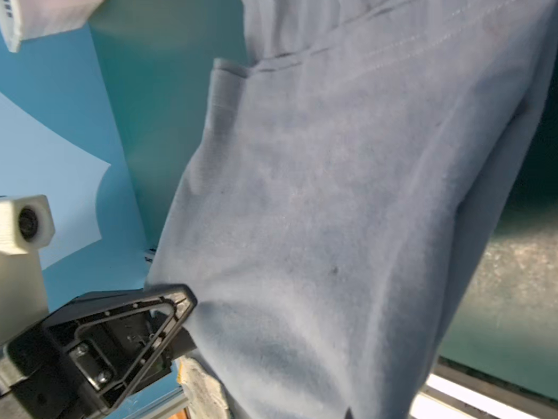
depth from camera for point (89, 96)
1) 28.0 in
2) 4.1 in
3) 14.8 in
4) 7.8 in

1)

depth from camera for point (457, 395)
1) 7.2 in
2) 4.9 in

1)

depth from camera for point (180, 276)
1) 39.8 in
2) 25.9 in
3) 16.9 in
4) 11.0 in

4)

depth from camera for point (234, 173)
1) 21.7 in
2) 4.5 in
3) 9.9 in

3)

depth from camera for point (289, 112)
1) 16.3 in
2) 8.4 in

2)

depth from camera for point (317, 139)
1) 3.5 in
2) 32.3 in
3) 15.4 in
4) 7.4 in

4)

